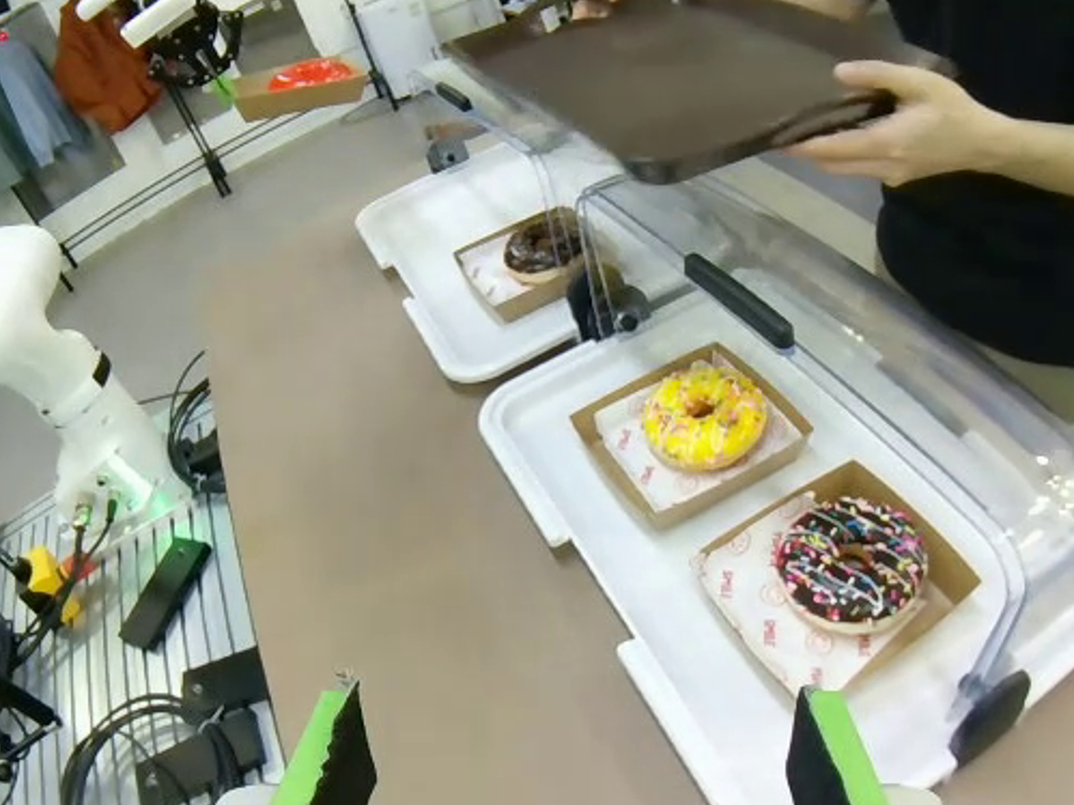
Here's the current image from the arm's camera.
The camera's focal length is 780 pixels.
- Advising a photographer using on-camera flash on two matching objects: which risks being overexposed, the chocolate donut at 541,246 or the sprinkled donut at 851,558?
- the sprinkled donut
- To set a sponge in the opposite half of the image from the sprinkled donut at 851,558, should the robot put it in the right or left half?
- left
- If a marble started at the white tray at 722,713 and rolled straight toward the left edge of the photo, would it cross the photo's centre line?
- yes
